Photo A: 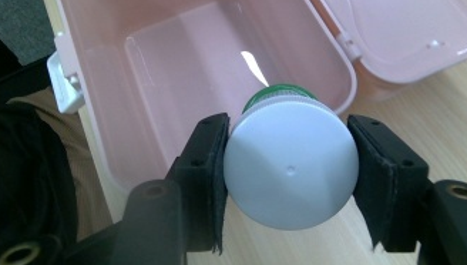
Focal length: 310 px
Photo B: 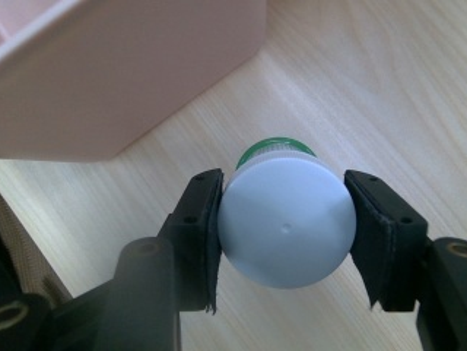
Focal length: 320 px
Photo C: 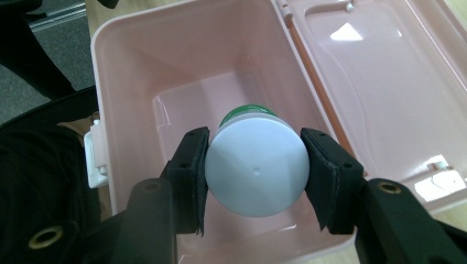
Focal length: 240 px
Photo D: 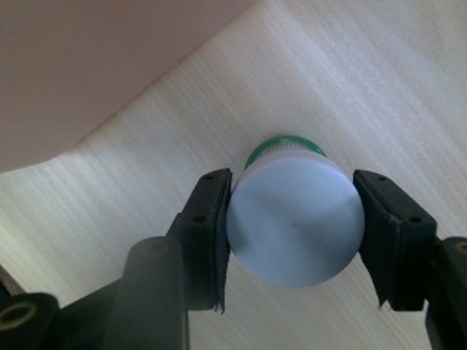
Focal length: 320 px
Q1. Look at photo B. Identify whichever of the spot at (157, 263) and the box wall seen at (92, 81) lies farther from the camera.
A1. box wall seen at (92, 81)

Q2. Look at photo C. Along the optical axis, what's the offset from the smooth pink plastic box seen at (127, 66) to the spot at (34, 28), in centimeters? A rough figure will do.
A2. 100

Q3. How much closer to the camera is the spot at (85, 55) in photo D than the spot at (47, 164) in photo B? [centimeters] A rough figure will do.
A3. 13

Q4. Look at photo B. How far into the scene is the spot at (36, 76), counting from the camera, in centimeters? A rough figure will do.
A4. 10

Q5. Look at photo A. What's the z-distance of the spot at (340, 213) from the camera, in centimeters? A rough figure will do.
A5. 28

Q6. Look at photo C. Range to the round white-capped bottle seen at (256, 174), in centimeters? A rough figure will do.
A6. 9

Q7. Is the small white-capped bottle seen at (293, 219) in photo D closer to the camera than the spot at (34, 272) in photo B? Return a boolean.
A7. True

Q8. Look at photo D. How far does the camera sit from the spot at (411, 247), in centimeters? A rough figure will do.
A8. 7

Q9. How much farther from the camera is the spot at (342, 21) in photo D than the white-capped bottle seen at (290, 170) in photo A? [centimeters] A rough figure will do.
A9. 5

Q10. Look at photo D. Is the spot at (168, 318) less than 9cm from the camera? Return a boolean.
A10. True

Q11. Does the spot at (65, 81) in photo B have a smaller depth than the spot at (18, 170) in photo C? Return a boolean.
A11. True

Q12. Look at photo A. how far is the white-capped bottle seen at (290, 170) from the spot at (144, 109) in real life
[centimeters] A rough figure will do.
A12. 27

